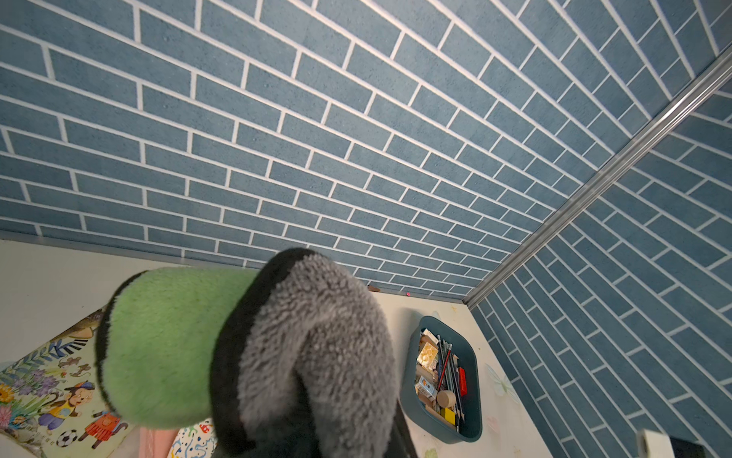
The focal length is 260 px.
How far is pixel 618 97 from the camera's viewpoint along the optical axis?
0.51 metres

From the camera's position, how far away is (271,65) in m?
0.34

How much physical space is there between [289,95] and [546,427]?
0.94 m

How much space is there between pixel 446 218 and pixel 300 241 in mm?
357

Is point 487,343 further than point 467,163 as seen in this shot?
Yes

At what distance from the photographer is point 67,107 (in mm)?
332

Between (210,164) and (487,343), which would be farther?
(487,343)

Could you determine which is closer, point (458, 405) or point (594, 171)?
point (458, 405)

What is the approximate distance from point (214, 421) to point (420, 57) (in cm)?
45.9

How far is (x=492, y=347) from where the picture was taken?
0.83m

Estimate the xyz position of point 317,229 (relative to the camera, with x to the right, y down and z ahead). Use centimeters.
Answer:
(-9.3, -2.6, 57.0)

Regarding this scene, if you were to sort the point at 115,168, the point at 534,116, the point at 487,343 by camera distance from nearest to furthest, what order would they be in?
the point at 115,168, the point at 534,116, the point at 487,343

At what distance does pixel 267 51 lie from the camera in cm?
33.3

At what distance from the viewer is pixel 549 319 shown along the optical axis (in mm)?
704

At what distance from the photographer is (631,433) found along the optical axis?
542 mm

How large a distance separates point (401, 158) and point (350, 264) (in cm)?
29.1

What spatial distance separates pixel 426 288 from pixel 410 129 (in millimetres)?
509

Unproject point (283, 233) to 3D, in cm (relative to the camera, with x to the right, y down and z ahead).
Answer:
(-16.4, -1.6, 56.0)

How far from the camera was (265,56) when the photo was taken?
33.6 cm

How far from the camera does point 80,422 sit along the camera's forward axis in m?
0.31

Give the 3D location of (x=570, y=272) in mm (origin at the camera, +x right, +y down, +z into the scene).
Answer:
(561, 76, 678)

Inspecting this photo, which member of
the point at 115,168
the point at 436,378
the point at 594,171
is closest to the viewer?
the point at 115,168

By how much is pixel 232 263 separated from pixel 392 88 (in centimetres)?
46.9
